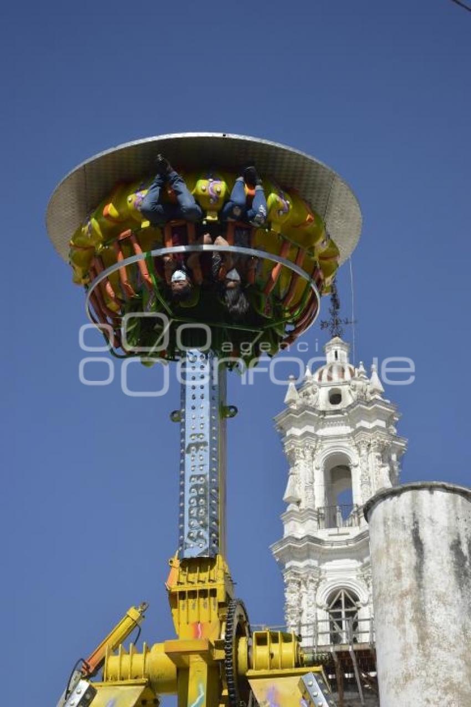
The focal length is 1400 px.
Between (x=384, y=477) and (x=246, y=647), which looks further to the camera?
(x=384, y=477)

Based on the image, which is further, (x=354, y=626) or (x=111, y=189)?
(x=354, y=626)

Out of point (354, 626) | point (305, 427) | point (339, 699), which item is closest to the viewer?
point (339, 699)

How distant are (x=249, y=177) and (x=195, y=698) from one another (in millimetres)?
7184

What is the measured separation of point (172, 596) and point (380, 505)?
2980 mm

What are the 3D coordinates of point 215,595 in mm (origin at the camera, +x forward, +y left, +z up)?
(17297, 243, -2997)

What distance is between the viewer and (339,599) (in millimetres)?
54594

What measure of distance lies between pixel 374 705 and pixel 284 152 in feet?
69.3

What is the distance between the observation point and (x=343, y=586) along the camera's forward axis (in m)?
54.6

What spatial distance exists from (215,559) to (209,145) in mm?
5811

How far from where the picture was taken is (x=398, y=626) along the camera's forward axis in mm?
15477

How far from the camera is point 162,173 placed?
62.6 ft

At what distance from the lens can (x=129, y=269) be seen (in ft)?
65.0

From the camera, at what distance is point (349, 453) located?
5844cm

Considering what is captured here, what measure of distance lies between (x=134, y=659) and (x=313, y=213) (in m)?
6.99

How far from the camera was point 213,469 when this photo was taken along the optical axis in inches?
717

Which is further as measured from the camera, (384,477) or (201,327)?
(384,477)

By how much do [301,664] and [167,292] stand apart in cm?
569

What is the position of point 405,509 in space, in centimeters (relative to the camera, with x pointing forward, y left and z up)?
(1616, -196, -181)

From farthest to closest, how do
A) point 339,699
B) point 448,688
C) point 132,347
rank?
point 339,699, point 132,347, point 448,688

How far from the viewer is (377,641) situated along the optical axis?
16.1 meters

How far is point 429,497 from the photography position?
16172 millimetres

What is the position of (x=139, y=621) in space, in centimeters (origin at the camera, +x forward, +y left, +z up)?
(2633, 181, -505)
